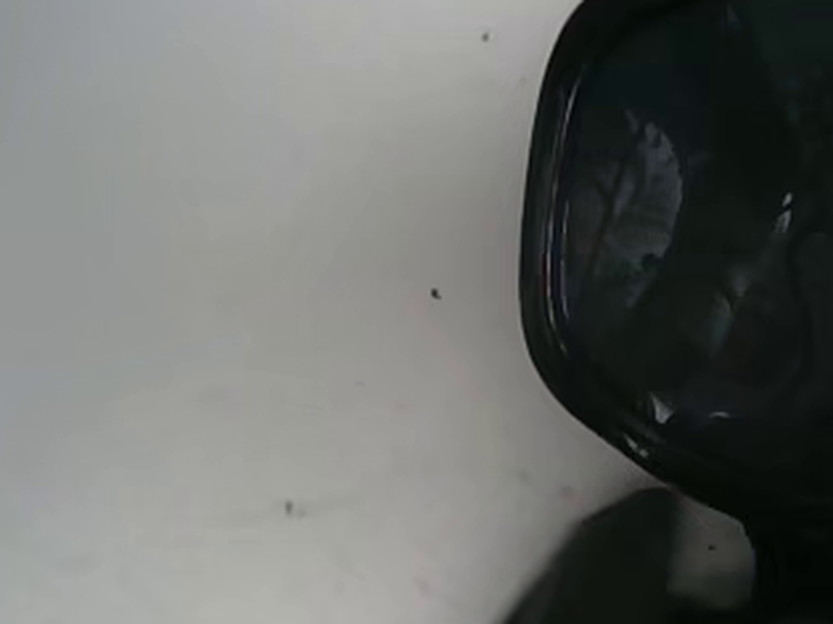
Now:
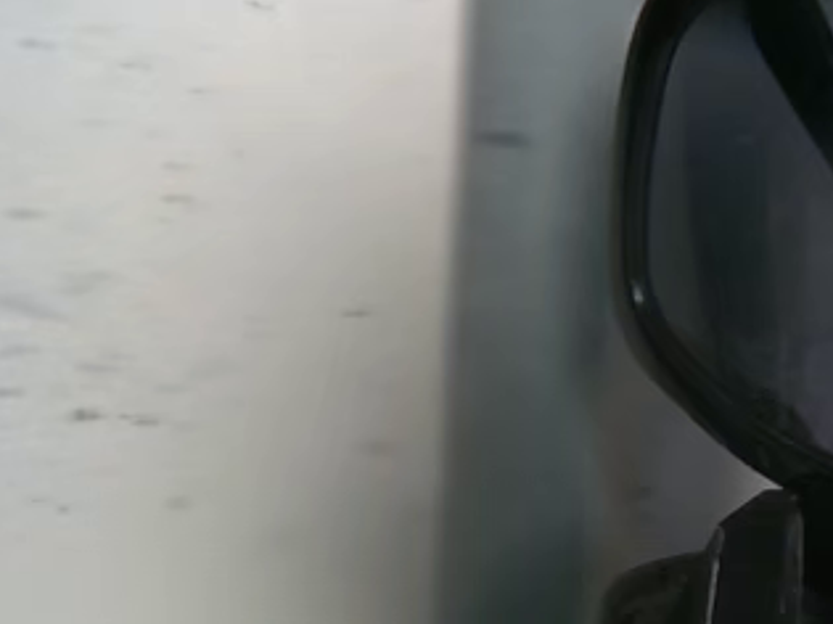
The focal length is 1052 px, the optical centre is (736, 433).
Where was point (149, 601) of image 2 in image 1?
out of view
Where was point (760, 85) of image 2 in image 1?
moved
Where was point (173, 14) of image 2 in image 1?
out of view
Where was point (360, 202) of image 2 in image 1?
out of view
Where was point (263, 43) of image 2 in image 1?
out of view
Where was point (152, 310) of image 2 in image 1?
out of view
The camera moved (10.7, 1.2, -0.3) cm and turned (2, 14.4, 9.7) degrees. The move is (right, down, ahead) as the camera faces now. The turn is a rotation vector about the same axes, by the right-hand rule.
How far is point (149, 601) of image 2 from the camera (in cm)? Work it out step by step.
Same point in image 1: out of view, so can't triangulate
Estimated depth ≈ 16.6 cm
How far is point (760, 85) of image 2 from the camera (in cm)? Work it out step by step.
Same point in image 1: it moved, so can't triangulate
Estimated depth ≈ 11.4 cm
